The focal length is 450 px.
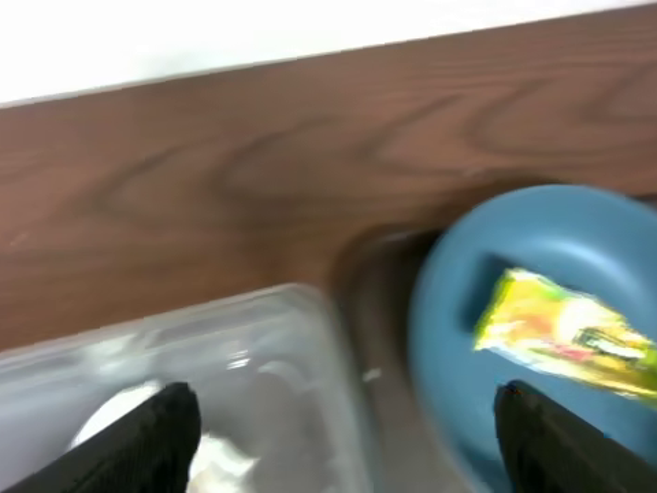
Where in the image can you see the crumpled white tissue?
[121,410]

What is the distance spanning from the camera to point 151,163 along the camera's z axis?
13.22 inches

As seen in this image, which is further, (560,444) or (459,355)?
(459,355)

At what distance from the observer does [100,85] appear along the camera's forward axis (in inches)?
14.16

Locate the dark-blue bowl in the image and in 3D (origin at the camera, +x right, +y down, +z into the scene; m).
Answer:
[589,274], at (0.181, 0.019, 0.300)

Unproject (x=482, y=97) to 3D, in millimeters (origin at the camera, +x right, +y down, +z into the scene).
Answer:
(128, -123, 364)

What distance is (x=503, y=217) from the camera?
11.13 inches

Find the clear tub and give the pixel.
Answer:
[245, 359]

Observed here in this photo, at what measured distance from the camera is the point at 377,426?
0.888 feet

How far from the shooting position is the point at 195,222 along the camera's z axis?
1.046 feet

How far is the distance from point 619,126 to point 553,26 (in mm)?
114

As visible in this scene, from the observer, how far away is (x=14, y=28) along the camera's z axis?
302 millimetres

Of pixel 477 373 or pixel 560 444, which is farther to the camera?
pixel 477 373

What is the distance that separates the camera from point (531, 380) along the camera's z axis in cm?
28.2

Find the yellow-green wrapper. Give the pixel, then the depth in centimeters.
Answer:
(572, 330), 27.4 centimeters

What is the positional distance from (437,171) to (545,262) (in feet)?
0.334

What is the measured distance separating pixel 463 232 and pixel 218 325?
168 mm

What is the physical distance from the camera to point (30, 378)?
273 mm

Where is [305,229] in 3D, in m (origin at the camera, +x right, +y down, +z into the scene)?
(-0.016, -0.012, 0.318)

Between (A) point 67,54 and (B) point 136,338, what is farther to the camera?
(A) point 67,54

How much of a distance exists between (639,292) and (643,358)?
4.5 cm
